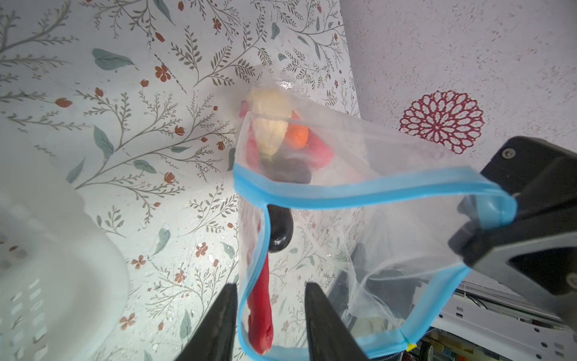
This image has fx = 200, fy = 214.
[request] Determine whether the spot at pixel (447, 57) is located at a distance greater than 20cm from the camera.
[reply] Yes
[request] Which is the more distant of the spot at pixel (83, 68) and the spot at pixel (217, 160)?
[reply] I'd go with the spot at pixel (217, 160).
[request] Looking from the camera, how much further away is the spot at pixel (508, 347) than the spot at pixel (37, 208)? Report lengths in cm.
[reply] The spot at pixel (508, 347) is farther by 20.3cm.
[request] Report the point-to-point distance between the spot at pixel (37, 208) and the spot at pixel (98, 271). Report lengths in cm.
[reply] Around 4.1cm.
